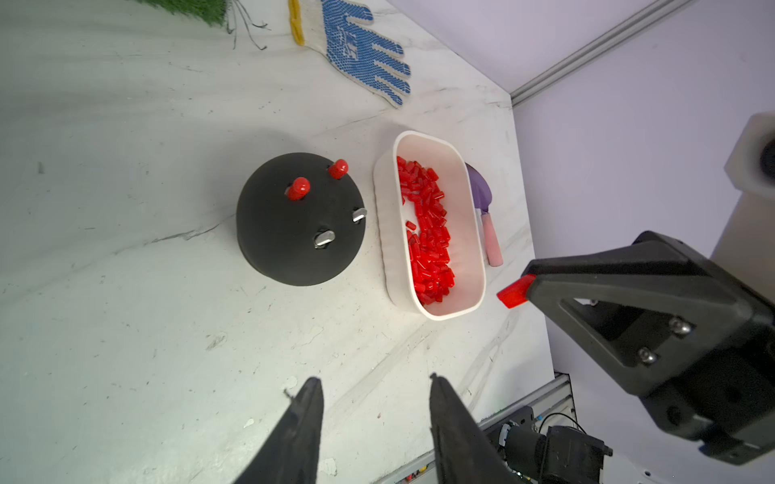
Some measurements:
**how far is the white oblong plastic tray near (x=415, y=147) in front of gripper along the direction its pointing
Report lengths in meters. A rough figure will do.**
0.37 meters

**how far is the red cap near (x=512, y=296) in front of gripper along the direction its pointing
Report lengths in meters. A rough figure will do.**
0.07 meters

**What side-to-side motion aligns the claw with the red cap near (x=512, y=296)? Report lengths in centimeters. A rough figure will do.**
Right 8 centimeters

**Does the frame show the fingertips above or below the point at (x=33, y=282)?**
Below

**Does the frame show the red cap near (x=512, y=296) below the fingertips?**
No

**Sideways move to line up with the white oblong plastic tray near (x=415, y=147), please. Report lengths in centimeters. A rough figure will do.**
Right 5 centimeters

